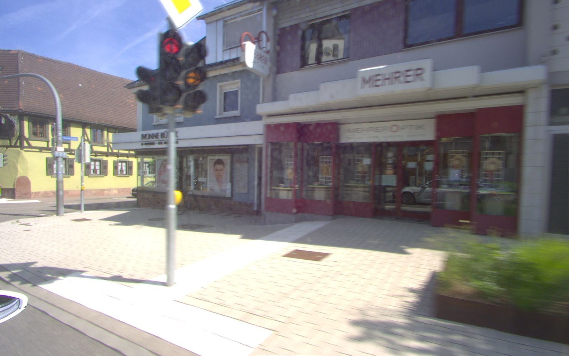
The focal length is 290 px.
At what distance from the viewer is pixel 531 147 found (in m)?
5.68

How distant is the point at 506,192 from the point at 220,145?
9181 millimetres

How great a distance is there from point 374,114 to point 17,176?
27488 mm

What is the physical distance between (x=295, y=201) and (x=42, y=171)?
2490 centimetres

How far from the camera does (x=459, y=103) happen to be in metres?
6.18

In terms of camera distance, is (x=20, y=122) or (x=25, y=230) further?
(x=20, y=122)

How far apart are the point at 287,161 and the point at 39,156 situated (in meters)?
24.6

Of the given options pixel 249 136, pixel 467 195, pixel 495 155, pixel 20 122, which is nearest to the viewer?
pixel 495 155

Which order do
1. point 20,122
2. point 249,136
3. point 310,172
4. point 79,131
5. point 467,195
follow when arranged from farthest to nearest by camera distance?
1. point 79,131
2. point 20,122
3. point 249,136
4. point 310,172
5. point 467,195

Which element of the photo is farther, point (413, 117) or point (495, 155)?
point (413, 117)

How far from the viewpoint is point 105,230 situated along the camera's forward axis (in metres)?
8.58

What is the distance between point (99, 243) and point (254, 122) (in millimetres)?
5124

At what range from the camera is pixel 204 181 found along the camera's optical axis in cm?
1425

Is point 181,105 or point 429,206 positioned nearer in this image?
point 181,105

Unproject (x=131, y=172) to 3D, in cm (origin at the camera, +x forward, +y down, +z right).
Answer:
(3059, -115, -1614)

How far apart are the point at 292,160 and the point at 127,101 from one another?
6972mm

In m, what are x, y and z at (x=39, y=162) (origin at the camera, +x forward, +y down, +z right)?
(23.01, -1.58, -19.43)

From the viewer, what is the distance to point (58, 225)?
31.0ft

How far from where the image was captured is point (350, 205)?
27.5 feet

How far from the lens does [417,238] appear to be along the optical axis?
6.02m

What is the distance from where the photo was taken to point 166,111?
428 cm

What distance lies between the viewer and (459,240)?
19.1 feet

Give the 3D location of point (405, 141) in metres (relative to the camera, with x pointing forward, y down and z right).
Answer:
(7.57, -1.05, 3.15)
